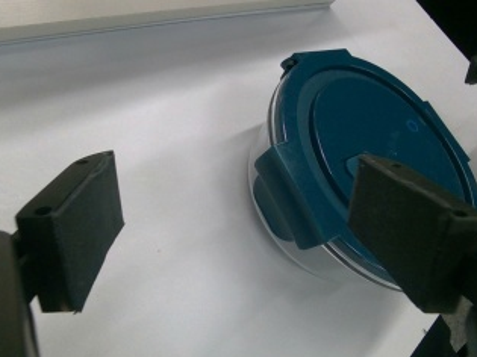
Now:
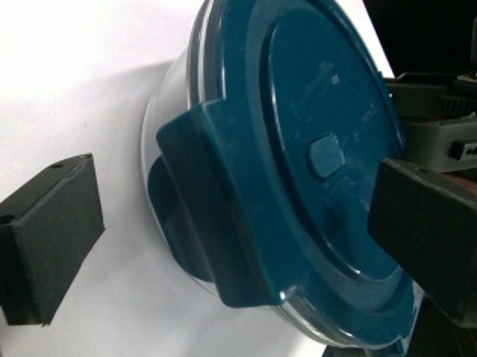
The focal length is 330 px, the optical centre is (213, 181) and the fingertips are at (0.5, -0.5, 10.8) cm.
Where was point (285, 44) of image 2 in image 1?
[325, 105]
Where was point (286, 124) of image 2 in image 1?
[328, 151]
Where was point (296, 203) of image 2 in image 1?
[339, 193]
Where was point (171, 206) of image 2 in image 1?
[266, 200]
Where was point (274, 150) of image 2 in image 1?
[321, 165]
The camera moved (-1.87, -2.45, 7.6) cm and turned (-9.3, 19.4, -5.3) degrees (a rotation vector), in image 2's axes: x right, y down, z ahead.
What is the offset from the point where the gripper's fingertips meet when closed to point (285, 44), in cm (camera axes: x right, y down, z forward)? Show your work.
Match in image 1: (325, 105)
Lens distortion: small
Corrected for the turn = (325, 105) rotated by (9.3, -19.4, 5.3) degrees = (220, 58)
Parallax in x = 220 - 285 = -65 px
Pixels from centre = 220 - 213 = 7 px
Depth = (focal length * move right - pixels from centre * move ahead) / parallax = (330 * (-1.87) - 7 * 7.6) / (-65) = (-617.1 - 53.2) / (-65) = -670.3 / (-65) = 10.3 cm
Right of the camera = (x - centre x) * depth / focal length = (285 - 213) * 10.3 / 330 = 2.2 cm
Down from the camera = (y - centre y) * depth / focal length = (44 - 181) * 10.3 / 330 = -4.3 cm
Offset = (right, down, depth) - fingertips = (2.2, -4.3, 10.3) - (0.5, -0.5, 10.8) = (1.7, -3.8, -0.5) cm
Would closing now pinch that exact spot? no
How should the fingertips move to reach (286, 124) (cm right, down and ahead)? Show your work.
Match in image 1: (328, 151)
Lens distortion: small
Corrected for the turn = (328, 151) rotated by (9.3, -19.4, 5.3) degrees = (218, 104)
Parallax in x = 218 - 286 = -68 px
Pixels from centre = 218 - 213 = 5 px
Depth = (focal length * move right - pixels from centre * move ahead) / parallax = (330 * (-1.87) - 5 * 7.6) / (-68) = (-617.1 - 38) / (-68) = -655.1 / (-68) = 9.6 cm
Right of the camera = (x - centre x) * depth / focal length = (286 - 213) * 9.6 / 330 = 2.1 cm
Down from the camera = (y - centre y) * depth / focal length = (124 - 181) * 9.6 / 330 = -1.7 cm
Offset = (right, down, depth) - fingertips = (2.1, -1.7, 9.6) - (0.5, -0.5, 10.8) = (1.6, -1.2, -1.2) cm
Would closing now pinch that exact spot? maybe
